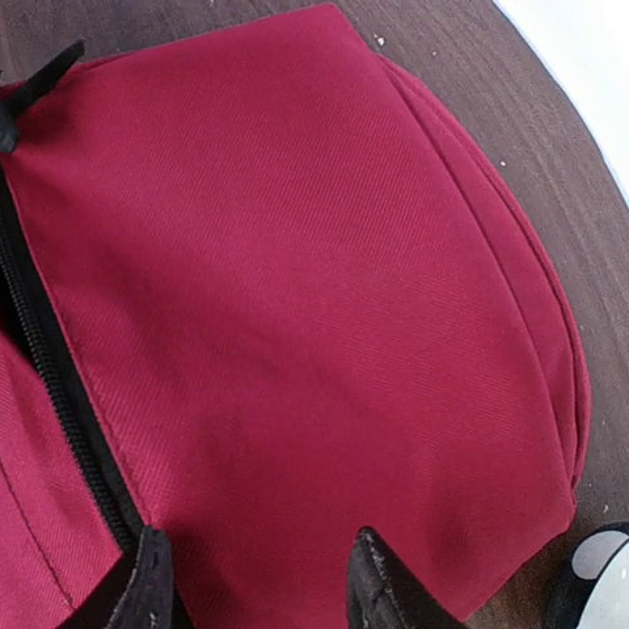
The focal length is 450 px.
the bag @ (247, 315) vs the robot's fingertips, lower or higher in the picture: higher
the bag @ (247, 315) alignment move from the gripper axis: 3 millimetres left; 35 millimetres up
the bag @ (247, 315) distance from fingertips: 64 millimetres
